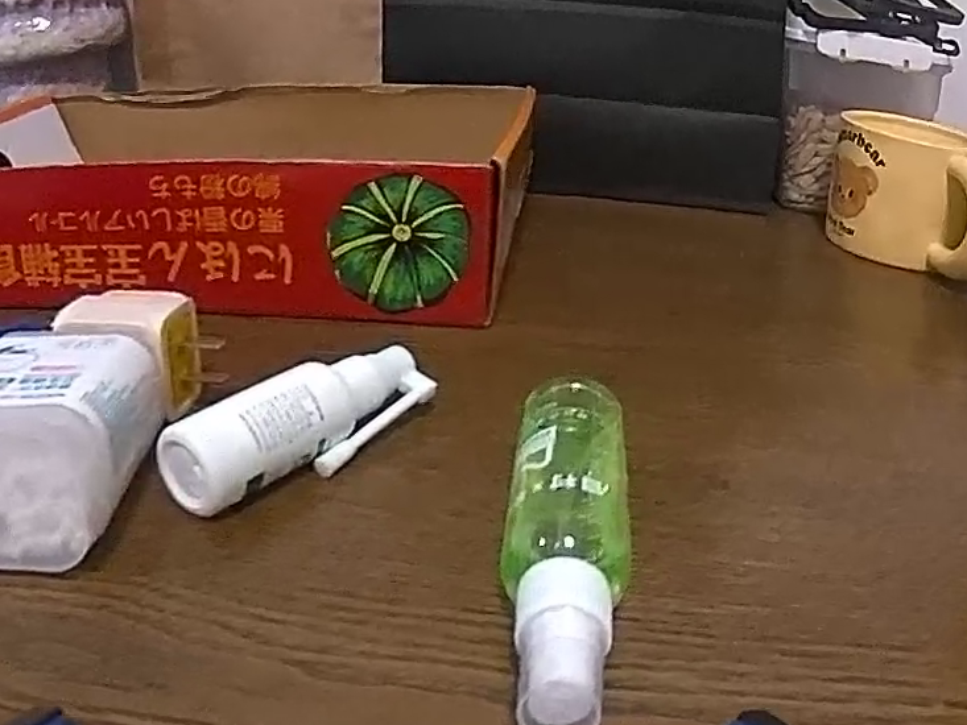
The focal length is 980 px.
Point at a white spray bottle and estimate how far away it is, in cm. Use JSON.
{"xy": [282, 425], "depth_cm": 28.6}
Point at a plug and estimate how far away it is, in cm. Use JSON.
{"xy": [136, 332], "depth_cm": 31.3}
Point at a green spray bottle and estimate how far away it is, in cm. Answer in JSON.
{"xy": [565, 485], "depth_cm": 24.1}
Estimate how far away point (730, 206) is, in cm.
57.7
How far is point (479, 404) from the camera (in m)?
0.344
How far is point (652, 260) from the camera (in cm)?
48.7
